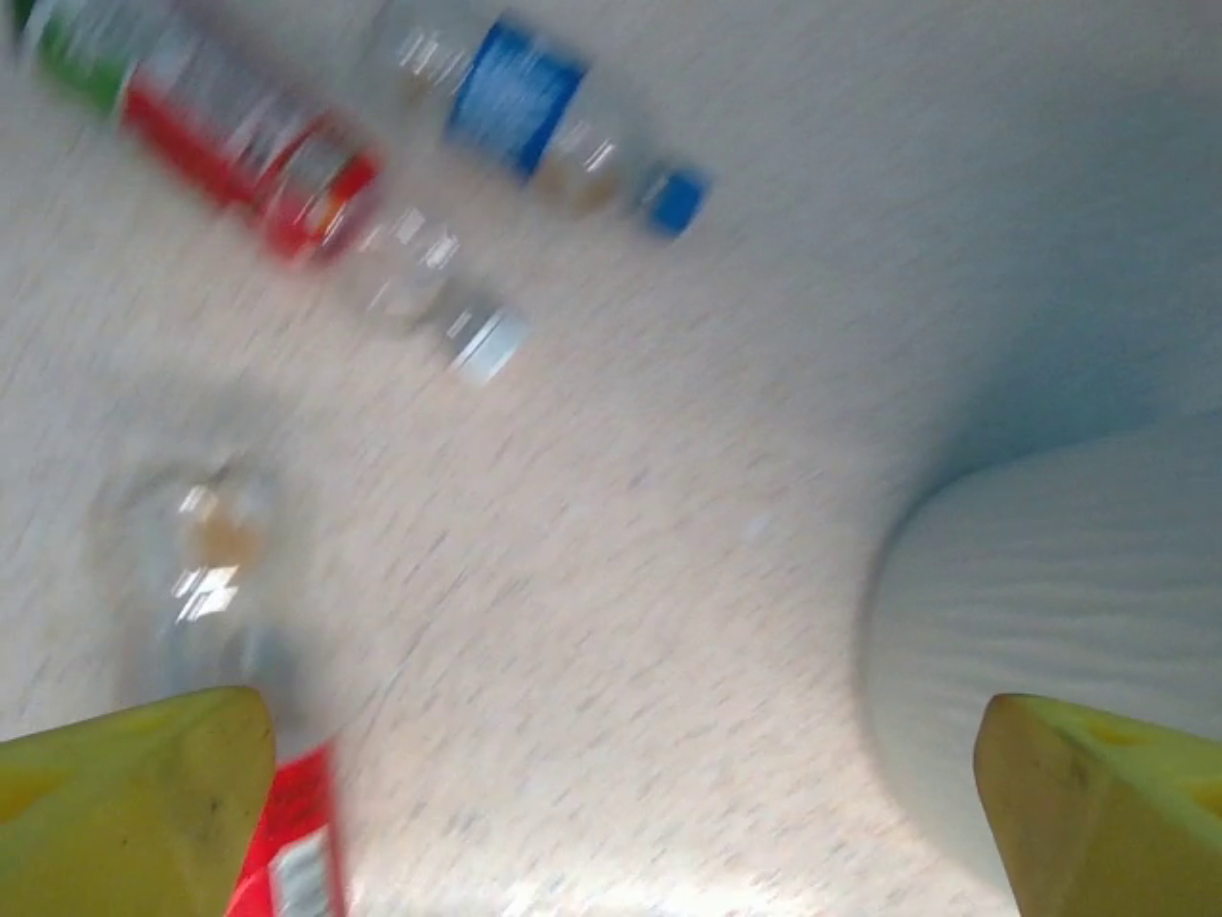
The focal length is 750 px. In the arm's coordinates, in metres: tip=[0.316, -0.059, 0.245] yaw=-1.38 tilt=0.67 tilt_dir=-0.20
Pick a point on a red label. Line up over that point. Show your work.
Red label: at (291, 870)
Going straight down, the gripper lands at: (466, 613)
Offset right in the image: about -0.058 m
Offset up in the image: about -0.076 m
Image right, in the arm's axes = (cos(yaw), sin(yaw)) = (cos(-1.38), sin(-1.38)) = (0.190, -0.982)
Image up, in the arm's axes = (-sin(yaw), cos(yaw)) = (0.982, 0.190)
Move = offset right * image right + offset up * image up = -0.058 * (0.190, -0.982) + (-0.076) * (0.982, 0.190) = (-0.086, 0.043) m
New position = tip + move = (0.316, -0.059) + (-0.086, 0.043) = (0.230, -0.016) m
Length of the move = sqrt((-0.086)^2 + 0.043^2) = 0.096 m
Lined up before moving (within 0.02 m)? 0.096 >= 0.02, so no
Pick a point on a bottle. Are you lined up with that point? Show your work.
Bottle: at (516, 96)
Going straight down, the gripper lands at: (466, 613)
Offset right in the image: about 0.010 m
Offset up in the image: about 0.208 m
Image right, in the arm's axes = (cos(yaw), sin(yaw)) = (cos(-1.38), sin(-1.38)) = (0.190, -0.982)
Image up, in the arm's axes = (-sin(yaw), cos(yaw)) = (0.982, 0.190)
Move = offset right * image right + offset up * image up = 0.010 * (0.190, -0.982) + 0.208 * (0.982, 0.190) = (0.206, 0.030) m
New position = tip + move = (0.316, -0.059) + (0.206, 0.030) = (0.522, -0.029) m
Length of the move = sqrt(0.206^2 + 0.030^2) = 0.208 m
Lined up (within 0.02 m)? 0.208 >= 0.02, so no
